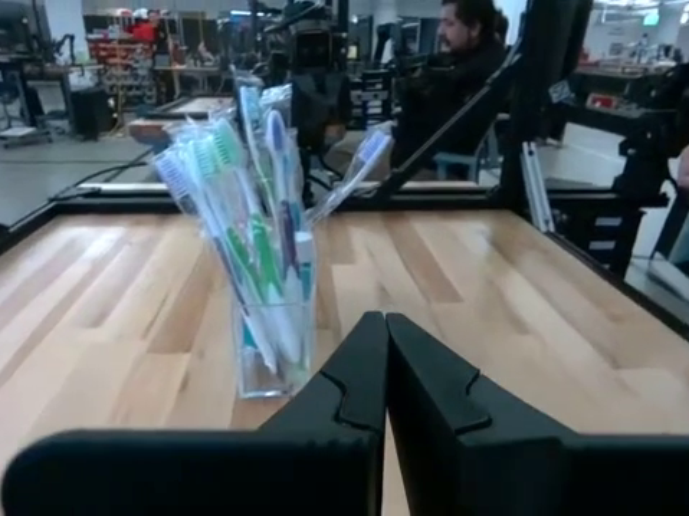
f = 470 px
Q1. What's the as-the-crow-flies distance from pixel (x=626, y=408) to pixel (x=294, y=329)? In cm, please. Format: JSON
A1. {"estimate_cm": 25.4}

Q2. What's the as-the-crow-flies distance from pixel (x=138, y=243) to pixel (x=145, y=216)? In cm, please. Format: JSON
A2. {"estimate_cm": 11.1}

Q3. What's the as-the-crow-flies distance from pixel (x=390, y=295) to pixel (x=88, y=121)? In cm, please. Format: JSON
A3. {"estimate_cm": 517.3}

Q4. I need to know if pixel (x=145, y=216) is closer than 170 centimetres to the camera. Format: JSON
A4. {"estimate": true}

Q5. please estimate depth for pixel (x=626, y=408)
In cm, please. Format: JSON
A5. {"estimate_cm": 34.2}

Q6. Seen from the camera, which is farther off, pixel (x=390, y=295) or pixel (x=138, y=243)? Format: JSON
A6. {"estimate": "pixel (x=138, y=243)"}

